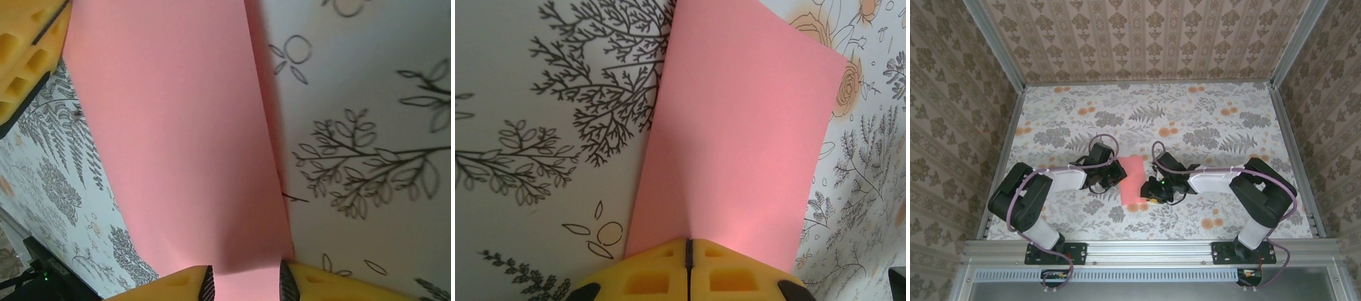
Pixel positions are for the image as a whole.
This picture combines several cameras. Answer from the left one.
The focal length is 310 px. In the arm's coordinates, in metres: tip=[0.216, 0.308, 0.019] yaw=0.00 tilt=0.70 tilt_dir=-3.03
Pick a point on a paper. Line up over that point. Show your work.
Paper: at (171, 129)
Spot straight below the gripper: (260, 264)
Offset right in the image ≈ -0.034 m
Offset up in the image ≈ 0.038 m
Image right, in the arm's axes = (cos(yaw), sin(yaw)) = (cos(0.00), sin(0.00)) = (1.000, 0.000)
Image up, in the arm's axes = (-sin(yaw), cos(yaw)) = (0.000, 1.000)
Move = offset right × image right + offset up × image up = -0.034 × (1.000, 0.000) + 0.038 × (0.000, 1.000) = (-0.034, 0.038) m
Target = tip + move = (0.216, 0.308) + (-0.034, 0.038) = (0.182, 0.346) m
Length of the move = √((-0.034)² + 0.038²) = 0.051 m
Already lined up (within 0.02 m)? 0.051 ≥ 0.02, so no
